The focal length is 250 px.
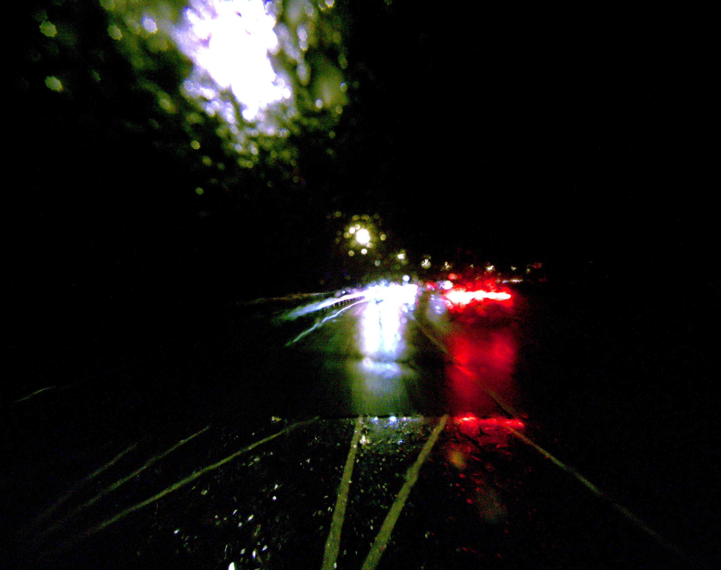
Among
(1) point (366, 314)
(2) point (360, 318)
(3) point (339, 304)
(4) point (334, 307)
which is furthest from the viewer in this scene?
(3) point (339, 304)

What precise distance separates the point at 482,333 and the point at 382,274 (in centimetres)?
1670

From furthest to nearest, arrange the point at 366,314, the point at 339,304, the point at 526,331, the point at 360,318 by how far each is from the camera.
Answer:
1. the point at 339,304
2. the point at 366,314
3. the point at 360,318
4. the point at 526,331

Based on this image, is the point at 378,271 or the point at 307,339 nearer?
the point at 307,339

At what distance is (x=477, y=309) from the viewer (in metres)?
6.97

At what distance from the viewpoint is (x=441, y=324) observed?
31.2 feet

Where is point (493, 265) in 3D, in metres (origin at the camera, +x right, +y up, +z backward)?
(3.58, 0.60, -6.92)

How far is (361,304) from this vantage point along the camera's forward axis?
69.6 feet

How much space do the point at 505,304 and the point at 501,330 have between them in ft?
2.26

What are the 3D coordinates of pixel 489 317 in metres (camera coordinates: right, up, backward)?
(3.46, -0.80, -6.84)

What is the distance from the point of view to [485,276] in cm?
695

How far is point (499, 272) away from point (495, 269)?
15cm

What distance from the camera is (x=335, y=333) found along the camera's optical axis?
9057mm

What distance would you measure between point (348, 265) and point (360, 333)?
27832 mm

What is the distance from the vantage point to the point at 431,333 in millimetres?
8303

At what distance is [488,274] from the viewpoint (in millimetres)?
7038

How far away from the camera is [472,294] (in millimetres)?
7150

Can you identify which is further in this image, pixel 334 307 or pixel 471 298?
pixel 334 307

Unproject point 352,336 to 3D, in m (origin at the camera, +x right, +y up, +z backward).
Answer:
(-0.30, -1.60, -8.27)

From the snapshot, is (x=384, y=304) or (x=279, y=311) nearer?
(x=279, y=311)

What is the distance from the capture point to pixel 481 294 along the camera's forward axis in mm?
7047

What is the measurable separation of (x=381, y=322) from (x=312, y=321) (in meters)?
3.12

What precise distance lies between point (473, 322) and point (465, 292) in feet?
3.41
